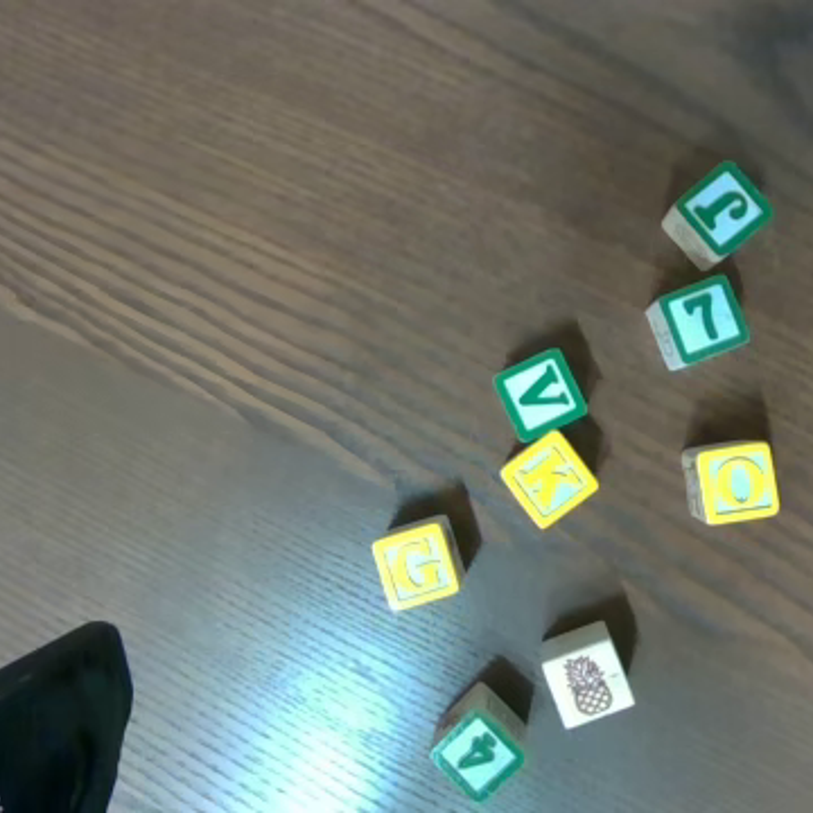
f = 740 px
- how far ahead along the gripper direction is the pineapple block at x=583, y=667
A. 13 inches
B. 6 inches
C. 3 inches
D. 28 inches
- B. 6 inches
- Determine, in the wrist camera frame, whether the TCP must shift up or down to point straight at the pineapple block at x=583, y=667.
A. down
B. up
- A. down
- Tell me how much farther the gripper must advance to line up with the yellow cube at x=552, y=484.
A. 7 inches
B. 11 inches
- A. 7 inches
